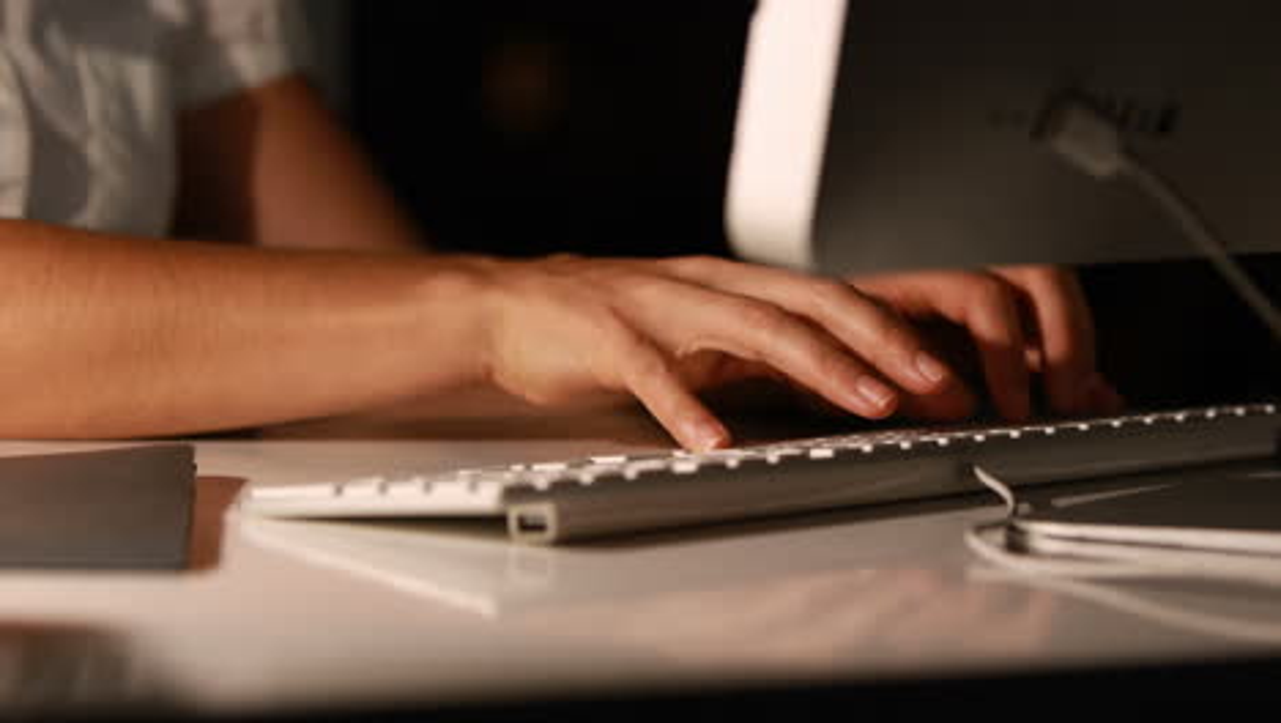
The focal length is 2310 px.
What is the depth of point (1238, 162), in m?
0.81
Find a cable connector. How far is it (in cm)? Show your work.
Pixel: (1085, 138)
Edges: (1046, 110), (1123, 171)
Size in pixels = sqrt((1123 - 1046)^2 + (171 - 110)^2) = 98 px
True size: about 3.2 cm
Distance = focal length * true size / size in pixels = 2310 * 3.2 / 98 = 75.4 cm
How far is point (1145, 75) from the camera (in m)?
0.77
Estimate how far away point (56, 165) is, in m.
1.08
